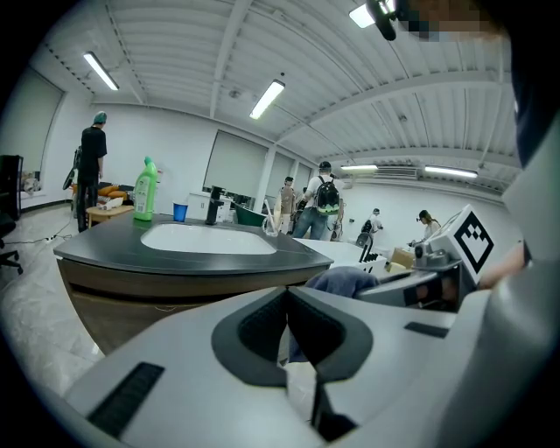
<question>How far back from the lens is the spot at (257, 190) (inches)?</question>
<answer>approx. 155.7 inches</answer>
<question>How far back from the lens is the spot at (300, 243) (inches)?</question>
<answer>approx. 25.2 inches</answer>
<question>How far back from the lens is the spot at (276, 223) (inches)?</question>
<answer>approx. 25.9 inches</answer>
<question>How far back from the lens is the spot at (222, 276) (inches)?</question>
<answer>approx. 10.1 inches</answer>
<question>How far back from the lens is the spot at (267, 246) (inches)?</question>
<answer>approx. 19.7 inches</answer>
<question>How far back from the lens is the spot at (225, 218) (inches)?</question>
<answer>approx. 117.3 inches</answer>
